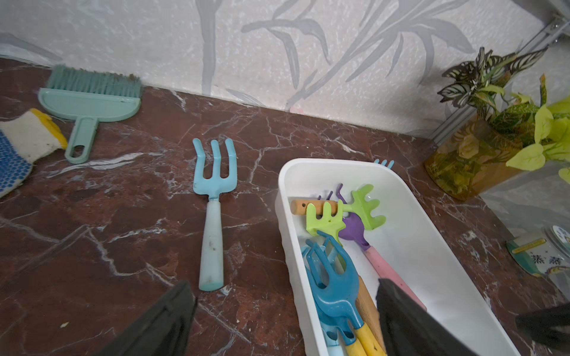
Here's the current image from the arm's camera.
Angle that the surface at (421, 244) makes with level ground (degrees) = 82
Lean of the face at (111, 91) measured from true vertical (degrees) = 87
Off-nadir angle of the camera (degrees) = 44
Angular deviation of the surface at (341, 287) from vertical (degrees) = 86
